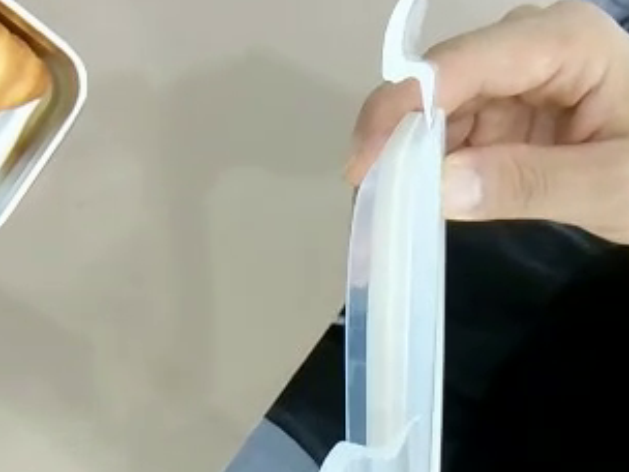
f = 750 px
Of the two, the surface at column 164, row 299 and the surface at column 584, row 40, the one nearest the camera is the surface at column 584, row 40.
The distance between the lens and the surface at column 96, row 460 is 48.5 centimetres.
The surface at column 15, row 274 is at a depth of 43.9 centimetres.
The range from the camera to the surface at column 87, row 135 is 44.9 centimetres.
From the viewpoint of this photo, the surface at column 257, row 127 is 50.7 centimetres away.
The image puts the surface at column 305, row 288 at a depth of 54.8 centimetres.
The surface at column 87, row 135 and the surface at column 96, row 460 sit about 21.8 centimetres from each other.
